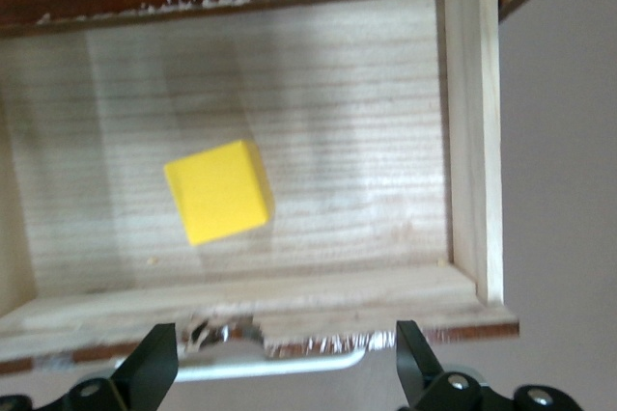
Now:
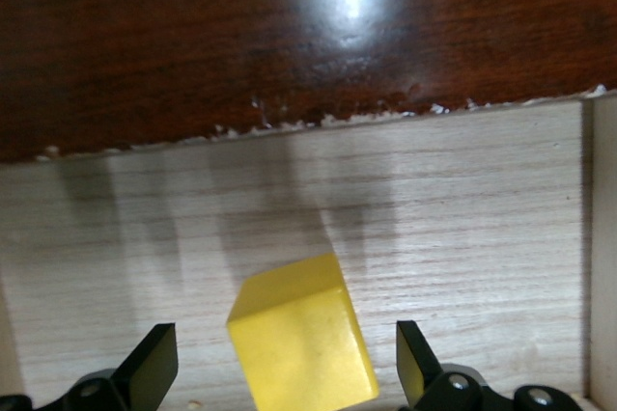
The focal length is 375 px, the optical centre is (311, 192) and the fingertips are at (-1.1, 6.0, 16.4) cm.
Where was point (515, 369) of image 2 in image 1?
[395, 240]
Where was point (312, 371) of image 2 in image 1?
[223, 200]
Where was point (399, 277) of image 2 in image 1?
[304, 164]
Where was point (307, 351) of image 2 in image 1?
[220, 184]
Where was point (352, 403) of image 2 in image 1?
[251, 225]
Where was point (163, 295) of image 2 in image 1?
[130, 174]
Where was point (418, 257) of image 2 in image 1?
[318, 148]
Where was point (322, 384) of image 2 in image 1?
[230, 209]
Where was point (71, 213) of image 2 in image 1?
[64, 110]
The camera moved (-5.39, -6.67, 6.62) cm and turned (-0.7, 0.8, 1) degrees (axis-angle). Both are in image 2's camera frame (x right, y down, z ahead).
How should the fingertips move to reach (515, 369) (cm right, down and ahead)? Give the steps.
Same point in image 1: (395, 240)
Lens distortion: small
Corrected for the turn = (395, 240) rotated by (0.7, -0.8, -1) degrees = (390, 234)
Disparity in y = 234 − 369 = -135 px
Pixels from centre = 234 − 192 = 42 px
Depth = (focal length × move down − pixels from centre × move ahead) / disparity = (375 × (-6.67) − 42 × 6.62) / (-135) = (-2501.25 − 278.04) / (-135) = -2779.29 / (-135) = 20.6 cm
Right of the camera = (x − centre x) × depth / focal length = (515 − 311) × 20.6 / 375 = 11.2 cm
Down from the camera = (y − centre y) × depth / focal length = (369 − 192) × 20.6 / 375 = 9.7 cm
From the fingertips = (right, down, depth) − fingertips = (11.2, 9.7, 20.6) − (-1.1, 6.0, 16.4) = (12.3, 3.7, 4.2) cm
Between the fingers? no
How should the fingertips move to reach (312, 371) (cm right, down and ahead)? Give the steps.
Same point in image 1: (223, 200)
Lens distortion: small
Corrected for the turn = (223, 200) rotated by (0.7, -0.8, -1) degrees = (218, 197)
Disparity in y = 197 − 371 = -174 px
Pixels from centre = 197 − 192 = 5 px
Depth = (focal length × move down − pixels from centre × move ahead) / disparity = (375 × (-6.67) − 5 × 6.62) / (-174) = (-2501.25 − 33.1) / (-174) = -2534.35 / (-174) = 14.6 cm
Right of the camera = (x − centre x) × depth / focal length = (312 − 311) × 14.6 / 375 = 0.0 cm
Down from the camera = (y − centre y) × depth / focal length = (371 − 192) × 14.6 / 375 = 7.0 cm
From the fingertips = (right, down, depth) − fingertips = (0.0, 7.0, 14.6) − (-1.1, 6.0, 16.4) = (1.1, 1.0, -1.8) cm
Between the fingers? yes
